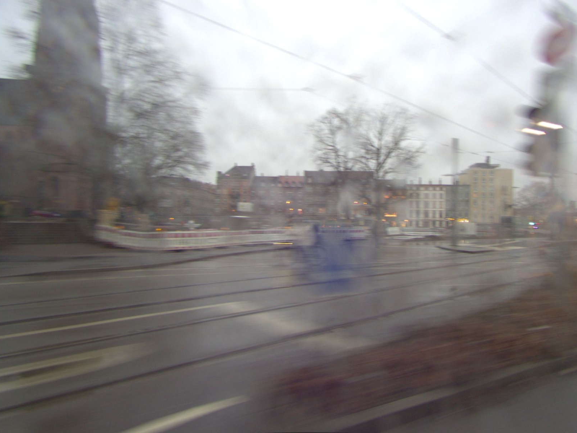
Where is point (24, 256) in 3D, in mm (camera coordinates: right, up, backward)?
(-10422, -1521, -14754)

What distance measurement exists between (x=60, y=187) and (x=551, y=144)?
9235 cm

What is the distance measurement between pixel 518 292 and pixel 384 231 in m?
4.37

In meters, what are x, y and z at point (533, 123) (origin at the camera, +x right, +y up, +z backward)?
(3.89, 1.42, -5.43)

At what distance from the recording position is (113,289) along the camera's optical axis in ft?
72.3

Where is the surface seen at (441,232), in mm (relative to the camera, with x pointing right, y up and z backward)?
(18173, -1809, -41153)

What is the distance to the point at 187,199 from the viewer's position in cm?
2103

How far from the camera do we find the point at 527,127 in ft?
18.1

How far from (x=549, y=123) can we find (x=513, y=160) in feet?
2.30

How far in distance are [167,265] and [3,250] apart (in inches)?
280

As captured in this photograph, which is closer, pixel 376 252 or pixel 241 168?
pixel 376 252

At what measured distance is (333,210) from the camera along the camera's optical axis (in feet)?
9.68

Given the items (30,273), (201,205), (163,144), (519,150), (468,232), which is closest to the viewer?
(519,150)

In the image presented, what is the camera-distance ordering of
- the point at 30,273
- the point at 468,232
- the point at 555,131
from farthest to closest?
1. the point at 468,232
2. the point at 30,273
3. the point at 555,131

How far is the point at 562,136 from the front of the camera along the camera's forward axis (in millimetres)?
5194

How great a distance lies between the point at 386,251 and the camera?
2.71 m

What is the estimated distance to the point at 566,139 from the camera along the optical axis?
5.16m

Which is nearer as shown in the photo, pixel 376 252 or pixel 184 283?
pixel 376 252

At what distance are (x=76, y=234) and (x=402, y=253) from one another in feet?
84.3

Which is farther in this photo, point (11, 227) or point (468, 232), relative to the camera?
point (468, 232)

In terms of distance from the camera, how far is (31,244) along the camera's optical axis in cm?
1925

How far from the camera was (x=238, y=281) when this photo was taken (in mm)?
25321

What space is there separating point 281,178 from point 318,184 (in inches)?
978
